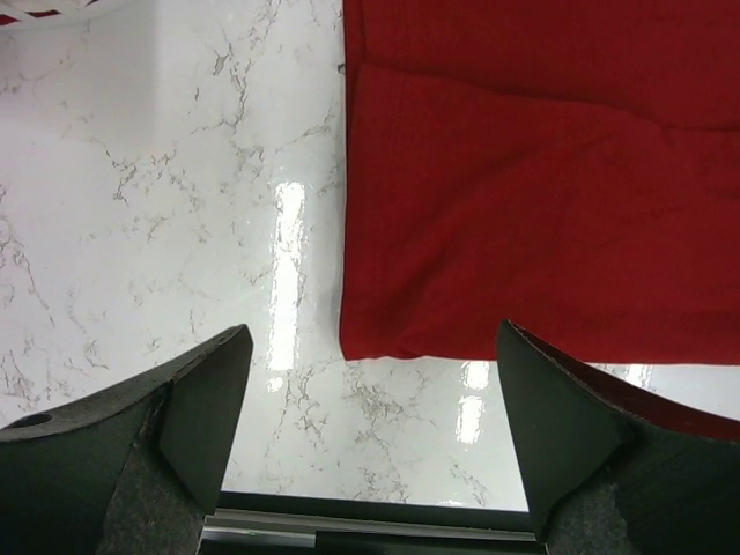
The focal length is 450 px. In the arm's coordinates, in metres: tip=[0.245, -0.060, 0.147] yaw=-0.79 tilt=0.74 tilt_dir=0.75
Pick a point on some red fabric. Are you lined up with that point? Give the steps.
Red fabric: pixel (544, 164)
Where the gripper would land, going straight down: (368, 279)
Gap right in the image ≈ 0.104 m
Gap up in the image ≈ 0.068 m
Image right, in the arm's axes = (cos(yaw), sin(yaw)) = (cos(-0.79), sin(-0.79)) = (0.704, -0.710)
Image up, in the arm's axes = (-sin(yaw), cos(yaw)) = (0.710, 0.704)
Move = gap right × image right + gap up × image up = 0.104 × (0.704, -0.710) + 0.068 × (0.710, 0.704) = (0.121, -0.026) m
New position = tip + move = (0.245, -0.060) + (0.121, -0.026) = (0.366, -0.086) m
Length of the move = √(0.121² + (-0.026)²) = 0.124 m
Lined up (within 0.02 m)? 0.124 ≥ 0.02, so no
